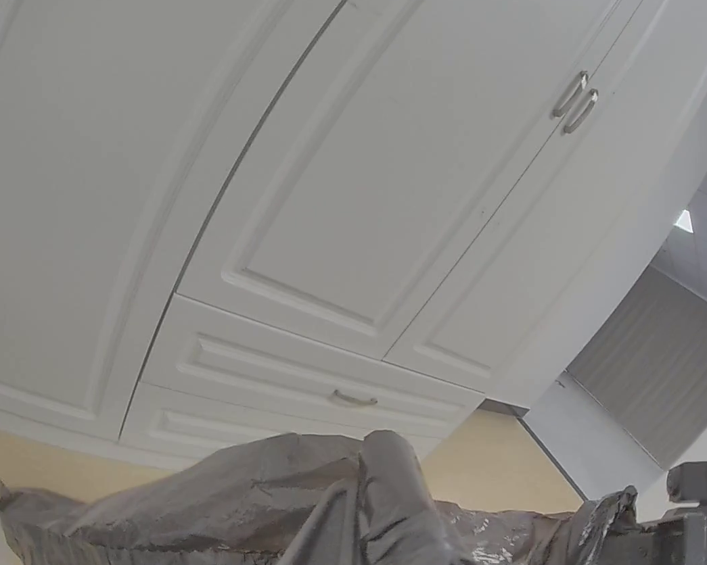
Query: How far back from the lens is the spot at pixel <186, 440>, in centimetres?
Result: 61.7 cm
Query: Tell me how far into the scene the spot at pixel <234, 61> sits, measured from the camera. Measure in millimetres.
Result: 354 mm
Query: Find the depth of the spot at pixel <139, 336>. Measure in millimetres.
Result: 480 mm
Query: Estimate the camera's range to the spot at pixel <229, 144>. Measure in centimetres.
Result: 40.0 cm
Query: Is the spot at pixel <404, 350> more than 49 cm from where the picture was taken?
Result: yes
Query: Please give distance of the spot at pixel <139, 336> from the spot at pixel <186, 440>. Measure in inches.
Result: 10.6 in
